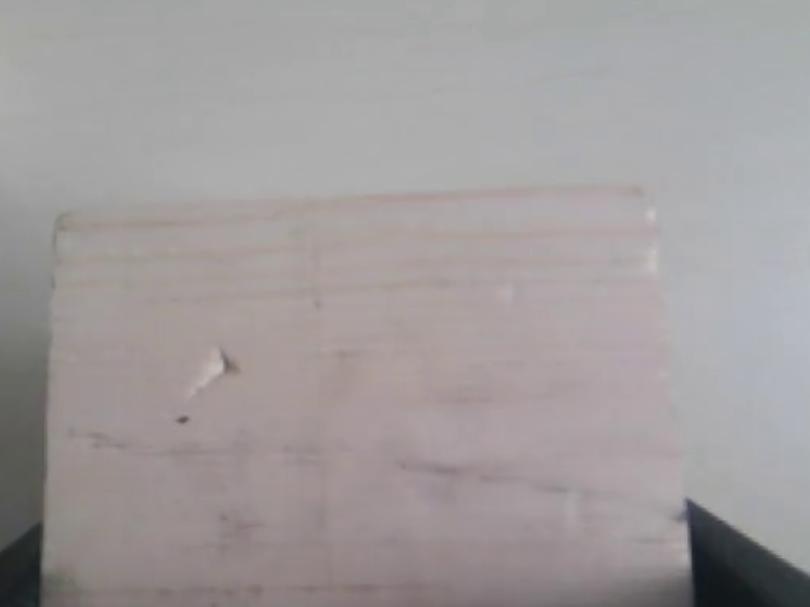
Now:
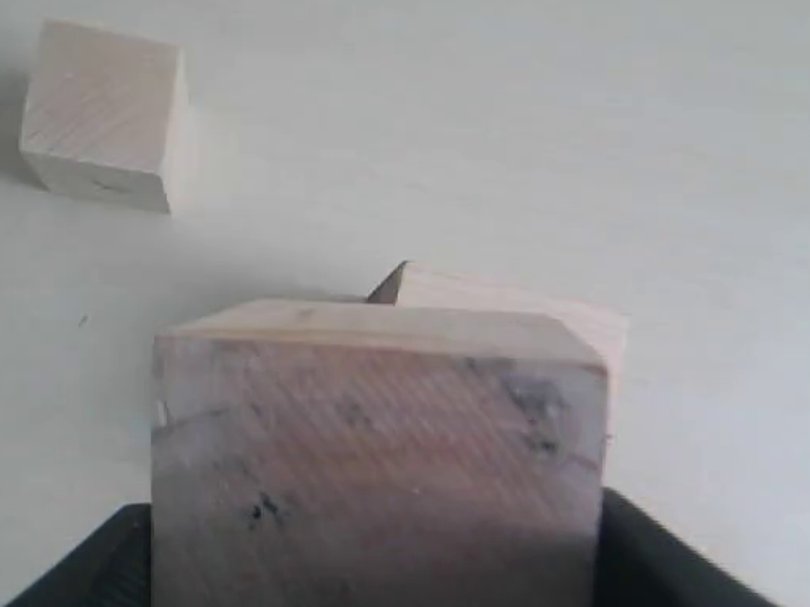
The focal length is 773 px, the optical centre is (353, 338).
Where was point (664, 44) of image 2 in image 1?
out of view
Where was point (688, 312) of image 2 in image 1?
out of view
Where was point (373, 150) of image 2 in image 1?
out of view
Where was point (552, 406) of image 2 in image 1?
moved
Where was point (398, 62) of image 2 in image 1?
out of view
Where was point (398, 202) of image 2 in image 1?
[328, 64]
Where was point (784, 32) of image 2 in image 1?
out of view
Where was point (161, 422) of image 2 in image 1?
moved
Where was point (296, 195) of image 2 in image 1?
[158, 94]
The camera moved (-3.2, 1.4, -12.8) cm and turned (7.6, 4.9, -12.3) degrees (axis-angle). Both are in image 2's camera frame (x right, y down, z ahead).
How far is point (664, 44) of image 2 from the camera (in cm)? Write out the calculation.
Match in image 1: out of view, so can't triangulate
Depth ≈ 36.7 cm
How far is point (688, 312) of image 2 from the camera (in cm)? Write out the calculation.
Match in image 1: out of view, so can't triangulate
Depth ≈ 35.6 cm
